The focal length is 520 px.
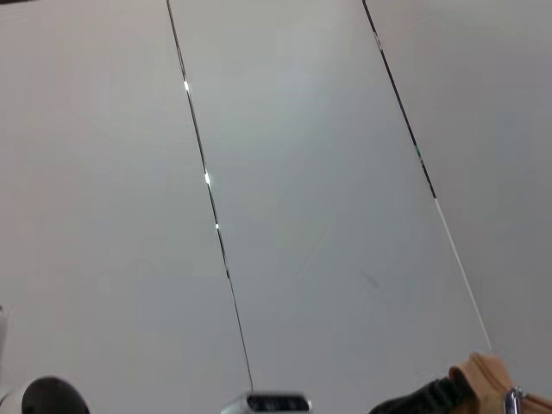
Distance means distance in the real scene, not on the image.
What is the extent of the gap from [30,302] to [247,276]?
322mm

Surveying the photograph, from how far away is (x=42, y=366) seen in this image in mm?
753

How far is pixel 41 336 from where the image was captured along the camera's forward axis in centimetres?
76.7

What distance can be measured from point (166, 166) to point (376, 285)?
0.404 metres

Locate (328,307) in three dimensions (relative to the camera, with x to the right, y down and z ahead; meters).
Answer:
(0.074, 0.158, 0.829)

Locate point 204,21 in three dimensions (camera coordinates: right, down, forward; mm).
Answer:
(-148, -360, 1009)

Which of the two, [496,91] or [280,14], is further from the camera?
[280,14]

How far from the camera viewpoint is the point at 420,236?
885mm

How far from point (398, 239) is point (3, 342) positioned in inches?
24.61

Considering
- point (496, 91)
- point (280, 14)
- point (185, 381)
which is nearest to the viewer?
point (185, 381)

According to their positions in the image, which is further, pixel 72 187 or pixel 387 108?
pixel 387 108

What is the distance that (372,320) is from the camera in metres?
0.828

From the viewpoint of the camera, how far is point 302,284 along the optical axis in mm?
839

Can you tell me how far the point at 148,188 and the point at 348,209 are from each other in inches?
13.34

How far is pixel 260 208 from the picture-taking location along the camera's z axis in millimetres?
880

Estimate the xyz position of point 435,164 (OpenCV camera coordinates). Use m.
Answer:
(0.271, -0.078, 0.923)

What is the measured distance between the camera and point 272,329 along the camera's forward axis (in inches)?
31.81

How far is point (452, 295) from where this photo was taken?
85.2 centimetres

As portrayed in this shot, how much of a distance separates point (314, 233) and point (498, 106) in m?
0.372

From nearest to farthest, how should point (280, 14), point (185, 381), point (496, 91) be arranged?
point (185, 381) → point (496, 91) → point (280, 14)

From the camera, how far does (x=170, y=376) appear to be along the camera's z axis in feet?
2.519

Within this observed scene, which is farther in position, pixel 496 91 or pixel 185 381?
pixel 496 91

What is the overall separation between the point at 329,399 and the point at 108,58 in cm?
69.6
